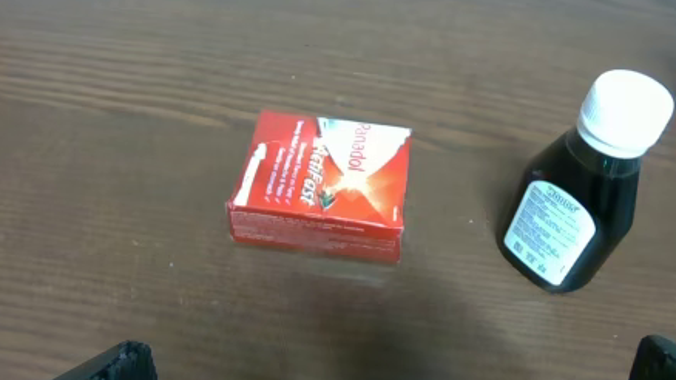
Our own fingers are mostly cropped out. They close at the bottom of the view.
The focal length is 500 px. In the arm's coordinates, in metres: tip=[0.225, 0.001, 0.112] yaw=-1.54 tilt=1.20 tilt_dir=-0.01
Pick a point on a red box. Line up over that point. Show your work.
Red box: at (318, 200)
Going straight down, the gripper lands: below the image
Offset right in the image ~ -0.020 m
Offset up in the image ~ 0.120 m
Image right, in the arm's axes = (cos(yaw), sin(yaw)) = (cos(-1.54), sin(-1.54)) = (0.031, -1.000)
Image up, in the arm's axes = (-sin(yaw), cos(yaw)) = (1.000, 0.031)
Move = offset right * image right + offset up * image up = -0.020 * (0.031, -1.000) + 0.120 * (1.000, 0.031) = (0.119, 0.024) m
Target = tip + move = (0.225, 0.001) + (0.119, 0.024) = (0.344, 0.025) m
Length of the move = sqrt(0.119**2 + 0.024**2) = 0.121 m
Lined up before the move (within 0.02 m)? 0.121 >= 0.02, so no
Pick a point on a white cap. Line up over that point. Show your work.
White cap: at (627, 110)
Going straight down, the gripper lands: below the image
Offset right in the image ~ 0.092 m
Offset up in the image ~ 0.105 m
Image right, in the arm's axes = (cos(yaw), sin(yaw)) = (cos(-1.54), sin(-1.54)) = (0.031, -1.000)
Image up, in the arm's axes = (-sin(yaw), cos(yaw)) = (1.000, 0.031)
Move = offset right * image right + offset up * image up = 0.092 * (0.031, -1.000) + 0.105 * (1.000, 0.031) = (0.108, -0.089) m
Target = tip + move = (0.225, 0.001) + (0.108, -0.089) = (0.333, -0.088) m
Length of the move = sqrt(0.108**2 + (-0.089)**2) = 0.140 m
Lined up before the move (within 0.02 m)? 0.140 >= 0.02, so no
